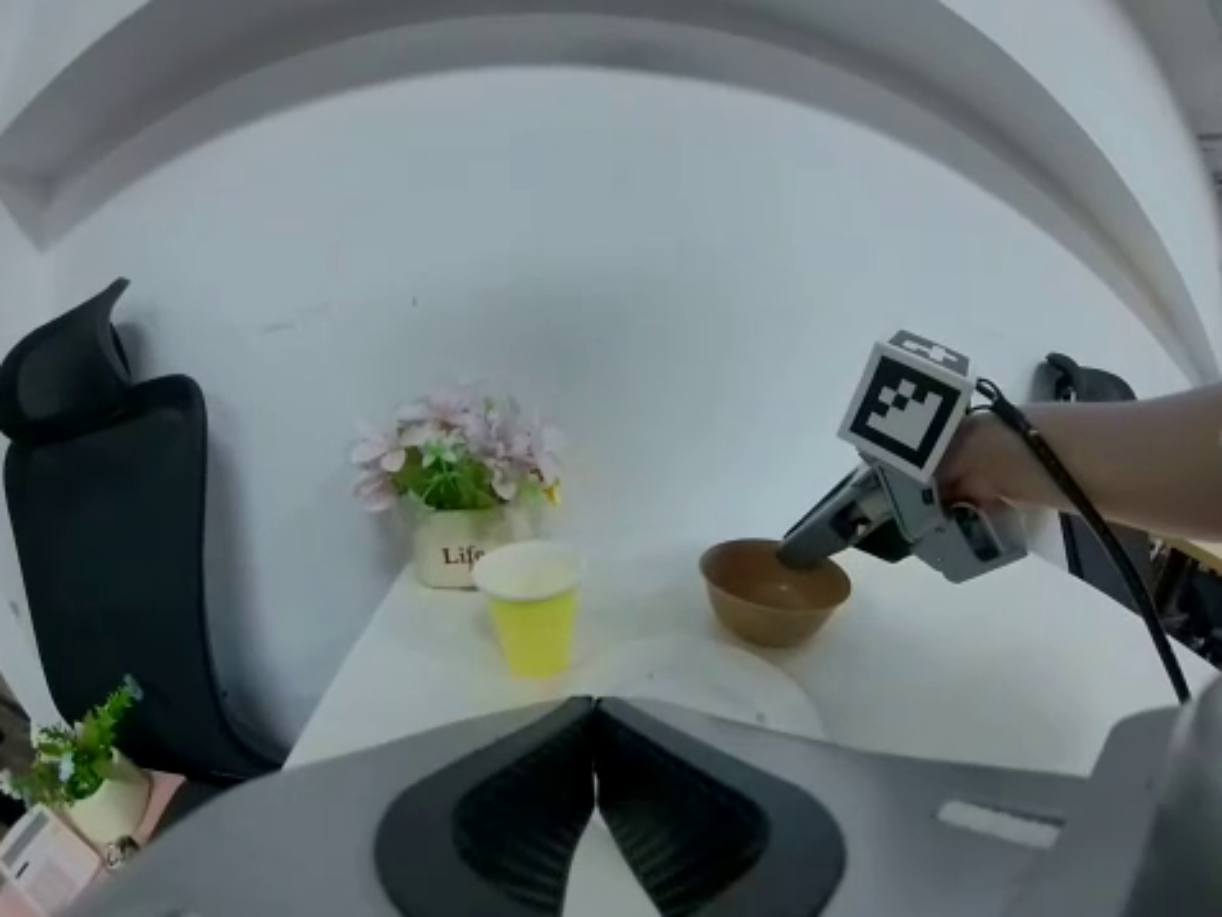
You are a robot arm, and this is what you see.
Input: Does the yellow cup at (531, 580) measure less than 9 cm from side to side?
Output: yes
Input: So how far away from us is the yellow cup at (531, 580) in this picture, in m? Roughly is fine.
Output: approximately 0.27 m
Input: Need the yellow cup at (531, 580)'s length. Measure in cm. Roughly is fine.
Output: approximately 10 cm
